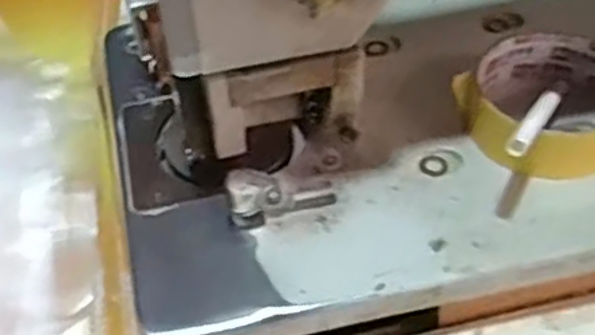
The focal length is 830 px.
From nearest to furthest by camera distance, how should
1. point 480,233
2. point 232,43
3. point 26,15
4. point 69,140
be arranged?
point 232,43, point 480,233, point 69,140, point 26,15

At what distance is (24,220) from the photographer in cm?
40.6

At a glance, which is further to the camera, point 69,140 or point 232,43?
point 69,140

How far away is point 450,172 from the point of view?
0.421m

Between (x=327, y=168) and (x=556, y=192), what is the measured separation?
0.111 m

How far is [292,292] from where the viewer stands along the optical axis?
375 millimetres

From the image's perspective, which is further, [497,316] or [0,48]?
[0,48]

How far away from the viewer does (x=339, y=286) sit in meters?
0.375

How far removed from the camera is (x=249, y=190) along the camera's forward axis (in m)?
0.410

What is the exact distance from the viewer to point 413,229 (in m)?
0.395

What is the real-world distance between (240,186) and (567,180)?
0.523 ft

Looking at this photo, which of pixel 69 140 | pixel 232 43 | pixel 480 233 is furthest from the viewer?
pixel 69 140

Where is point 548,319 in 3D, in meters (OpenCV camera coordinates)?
(0.125, 0.076, 0.420)

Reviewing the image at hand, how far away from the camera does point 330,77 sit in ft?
1.237

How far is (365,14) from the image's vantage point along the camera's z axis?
343 millimetres

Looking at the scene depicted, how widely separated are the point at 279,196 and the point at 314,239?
0.096 feet

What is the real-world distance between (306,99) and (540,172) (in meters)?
0.121

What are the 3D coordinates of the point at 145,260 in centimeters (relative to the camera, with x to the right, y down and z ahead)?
(-7.1, 4.3, 38.6)

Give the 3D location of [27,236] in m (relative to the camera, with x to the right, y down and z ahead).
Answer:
(-0.132, 0.034, 0.401)

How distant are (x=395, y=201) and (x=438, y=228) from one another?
0.086 ft

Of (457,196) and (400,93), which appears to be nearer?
(457,196)

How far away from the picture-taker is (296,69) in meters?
0.366

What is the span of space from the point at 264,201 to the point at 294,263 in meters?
0.037
